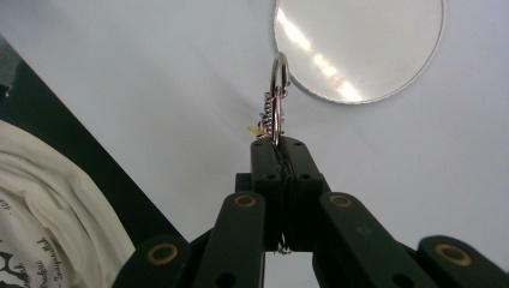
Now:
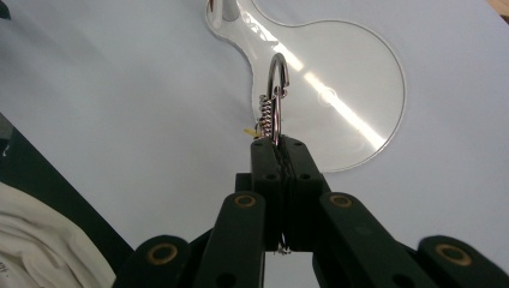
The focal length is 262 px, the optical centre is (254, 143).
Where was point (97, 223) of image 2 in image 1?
[103, 165]
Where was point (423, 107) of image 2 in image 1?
[460, 38]
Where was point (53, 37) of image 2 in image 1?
out of view
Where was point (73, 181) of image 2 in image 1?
[80, 113]
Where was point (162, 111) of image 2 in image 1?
[178, 37]
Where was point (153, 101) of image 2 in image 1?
[168, 26]
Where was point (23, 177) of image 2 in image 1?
[26, 115]
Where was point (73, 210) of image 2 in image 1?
[78, 152]
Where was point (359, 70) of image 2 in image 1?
out of view
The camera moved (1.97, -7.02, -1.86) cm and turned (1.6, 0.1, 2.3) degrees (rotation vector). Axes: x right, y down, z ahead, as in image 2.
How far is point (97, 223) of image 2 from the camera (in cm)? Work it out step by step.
In image 1: (103, 165)
Lens distortion: small
Without the rotation = (103, 165) rotated by (-1.6, -0.1, -2.3) degrees = (103, 178)
Parallax in y = 178 - 223 = -45 px
Pixels from centre = 178 - 143 = 35 px
Depth = (focal length * move down - pixels from centre * move ahead) / parallax = (262 * (-7.02) - 35 * (-1.86)) / (-45) = (-1839.24 - (-65.1)) / (-45) = -1774.14 / (-45) = 39.4 cm
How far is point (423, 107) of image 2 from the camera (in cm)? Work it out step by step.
In image 1: (460, 38)
Lens distortion: small
Without the rotation = (460, 38) rotated by (-1.6, -0.1, -2.3) degrees = (453, 39)
Parallax in y = 39 - 107 = -68 px
Pixels from centre = 39 - 143 = -104 px
Depth = (focal length * move down - pixels from centre * move ahead) / parallax = (262 * (-7.02) - (-104) * (-1.86)) / (-68) = (-1839.24 - 193.44) / (-68) = -2032.68 / (-68) = 29.9 cm
